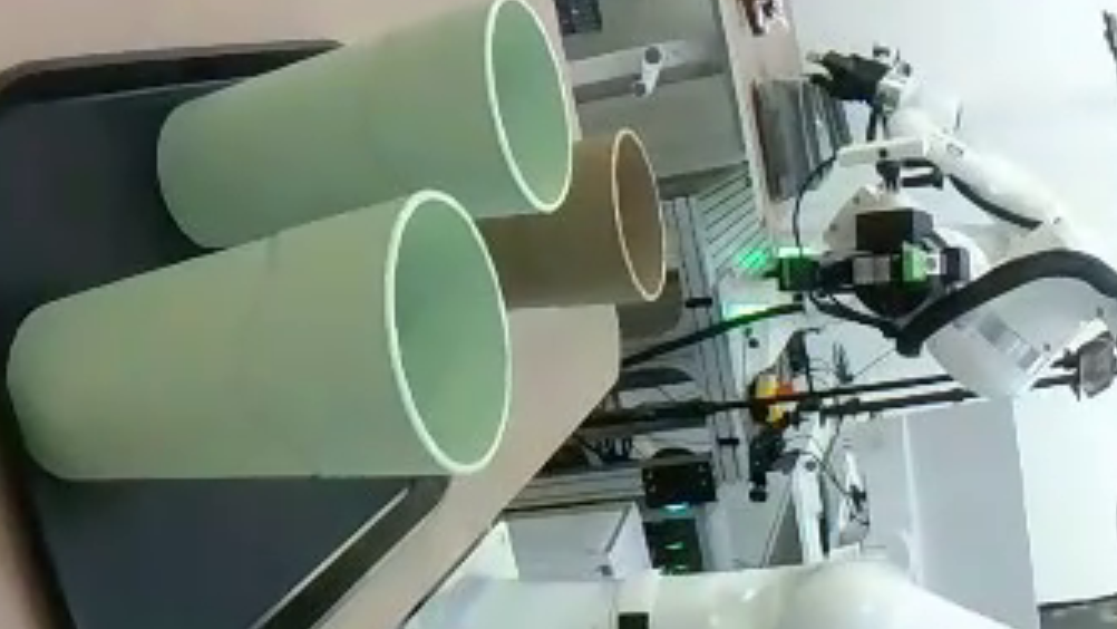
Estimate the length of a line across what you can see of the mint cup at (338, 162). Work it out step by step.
Physical size ≈ 17.3 cm
Edges: (173, 217), (568, 88)
Size in the image = √((568 − 173)² + (217 − 88)²) = 416 px
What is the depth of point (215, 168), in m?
0.470
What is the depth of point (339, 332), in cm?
33.2
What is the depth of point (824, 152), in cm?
246.3
